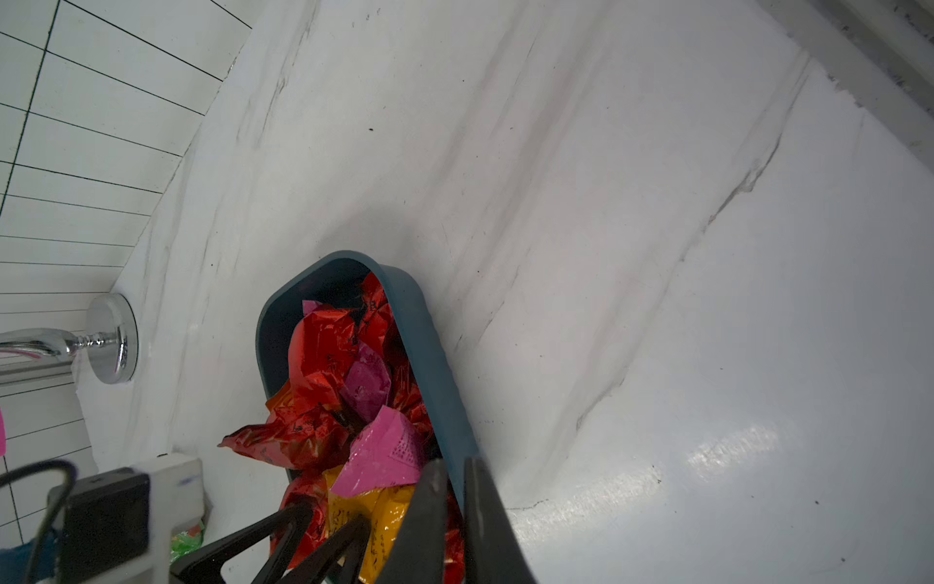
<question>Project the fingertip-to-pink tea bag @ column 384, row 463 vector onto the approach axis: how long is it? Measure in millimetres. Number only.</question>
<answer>72</answer>
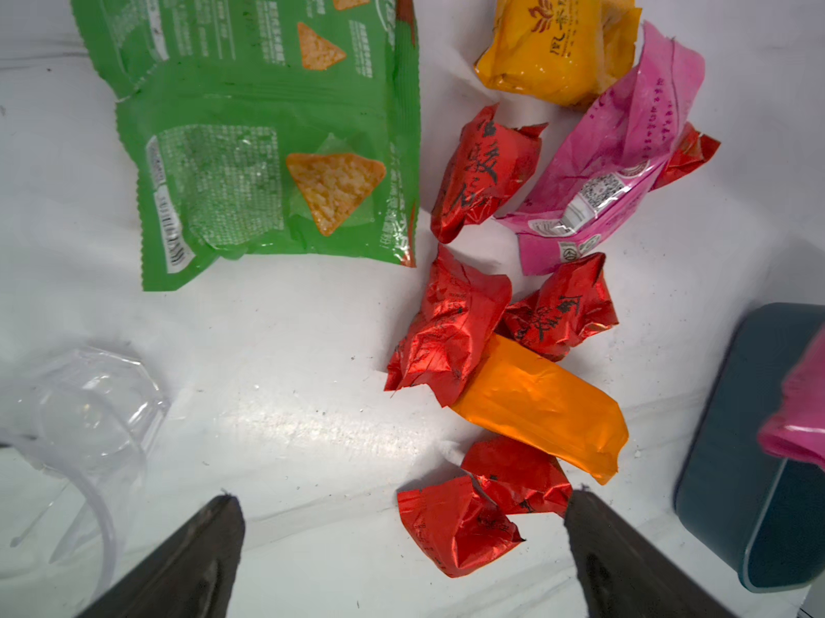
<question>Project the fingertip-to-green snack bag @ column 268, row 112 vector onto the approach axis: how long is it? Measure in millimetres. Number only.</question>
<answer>88</answer>
